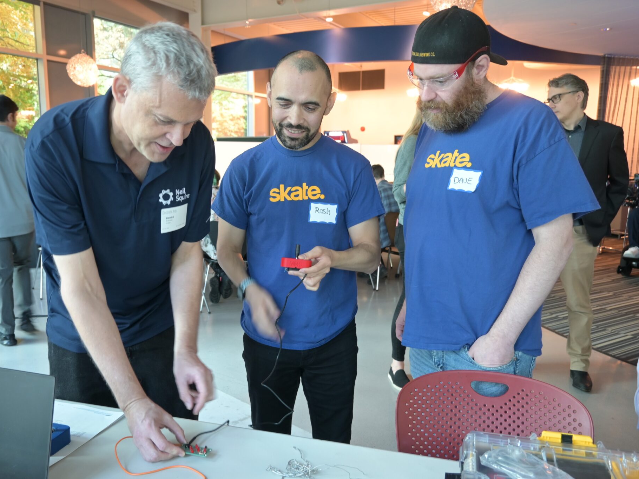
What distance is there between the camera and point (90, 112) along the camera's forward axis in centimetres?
125

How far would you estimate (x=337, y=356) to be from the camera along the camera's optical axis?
171 cm

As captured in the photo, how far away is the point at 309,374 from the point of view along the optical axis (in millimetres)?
1727

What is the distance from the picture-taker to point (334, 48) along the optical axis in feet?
27.8

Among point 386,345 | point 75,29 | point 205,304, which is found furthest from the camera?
point 75,29

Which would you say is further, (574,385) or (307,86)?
(574,385)

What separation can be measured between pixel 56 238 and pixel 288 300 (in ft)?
2.43

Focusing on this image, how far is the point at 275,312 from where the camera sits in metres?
1.62

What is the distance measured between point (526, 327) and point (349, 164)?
76cm

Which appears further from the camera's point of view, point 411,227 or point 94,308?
point 411,227

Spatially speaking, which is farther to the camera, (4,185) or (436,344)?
(4,185)

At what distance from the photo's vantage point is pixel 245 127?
13.6 m

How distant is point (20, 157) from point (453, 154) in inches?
141

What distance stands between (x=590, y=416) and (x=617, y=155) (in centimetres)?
247

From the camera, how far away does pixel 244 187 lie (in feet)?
5.55

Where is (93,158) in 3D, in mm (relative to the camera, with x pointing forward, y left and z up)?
(1230, 563, 201)

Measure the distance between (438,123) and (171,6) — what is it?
30.6 feet

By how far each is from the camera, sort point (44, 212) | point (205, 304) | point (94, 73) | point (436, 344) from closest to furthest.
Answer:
point (44, 212), point (436, 344), point (205, 304), point (94, 73)

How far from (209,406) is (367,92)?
503 inches

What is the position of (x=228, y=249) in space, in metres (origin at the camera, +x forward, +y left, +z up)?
(1.72, 0.32, -0.04)

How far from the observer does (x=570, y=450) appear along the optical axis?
0.90 meters

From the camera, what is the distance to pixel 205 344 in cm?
377

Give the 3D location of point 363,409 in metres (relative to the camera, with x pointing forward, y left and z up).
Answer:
(2.85, -0.25, -0.97)
